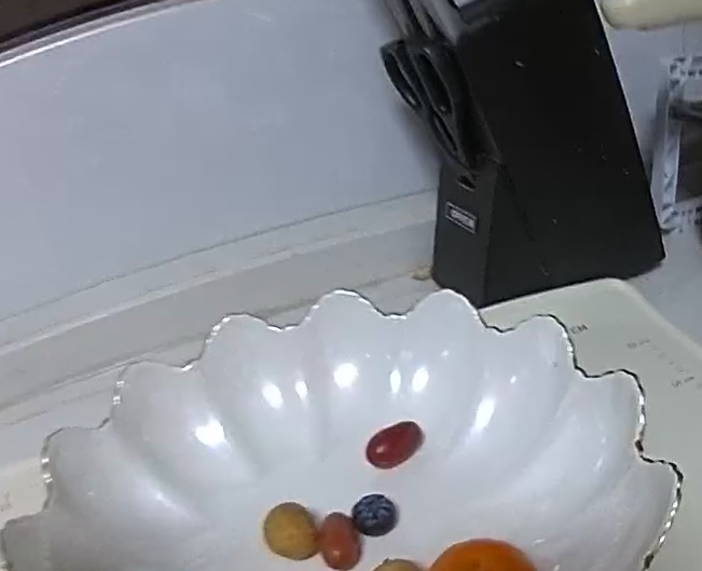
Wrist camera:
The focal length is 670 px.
Q: Is the black knife block near (541, 143) further back in the scene than the point at (480, 415)?
A: yes
Q: How far into the scene is the point at (410, 412), counting from the camera? Reply in plain English.
A: From where the picture was taken, the point at (410, 412) is about 354 millimetres away.
Q: Can you tell how far the blueberry near (374, 515) is from the camera? Reply in plain English.
A: In camera coordinates, the blueberry near (374, 515) has a depth of 295 millimetres.
Q: Need depth of the white scalloped bowl near (272, 412) from the camera. Reply in plain English.
A: From where the picture was taken, the white scalloped bowl near (272, 412) is about 365 millimetres away.
Q: How far does the red grape near (393, 445) lie from the point of view of this shot? Reply in plain English.
A: The image puts the red grape near (393, 445) at a depth of 337 millimetres.
